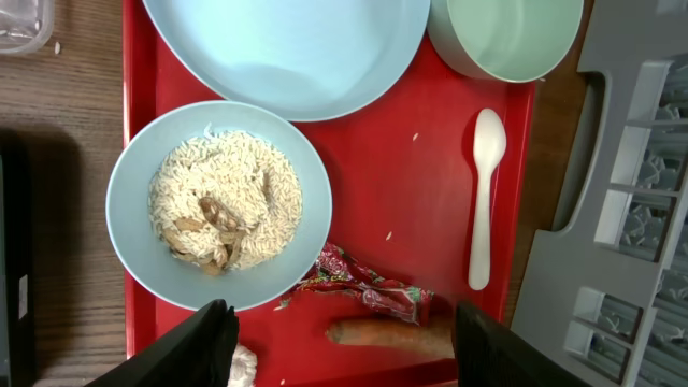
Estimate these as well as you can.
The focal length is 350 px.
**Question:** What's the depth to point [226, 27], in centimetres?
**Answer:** 22.0 cm

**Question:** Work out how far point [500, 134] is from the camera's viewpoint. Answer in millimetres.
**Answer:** 294 mm

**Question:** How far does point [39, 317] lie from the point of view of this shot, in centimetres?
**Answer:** 21.4 cm

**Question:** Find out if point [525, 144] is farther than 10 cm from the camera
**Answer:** yes

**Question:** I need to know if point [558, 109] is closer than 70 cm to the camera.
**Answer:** yes

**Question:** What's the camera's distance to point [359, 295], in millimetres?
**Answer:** 266 mm

